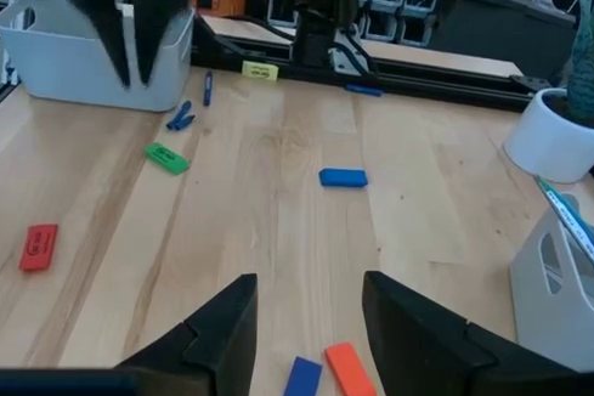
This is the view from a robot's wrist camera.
the green eraser at (160, 153) left/right of gripper: left
TCP lateral offset to the red-orange eraser at (357, 388) (m): right by 0.047
required vertical gripper shift to the red-orange eraser at (357, 388), wrist frame (m): down by 0.143
fingers to the red-orange eraser at (357, 388) forward along the tool axis (m): 0.112
fingertip plane to the green eraser at (160, 153) (m): 0.314
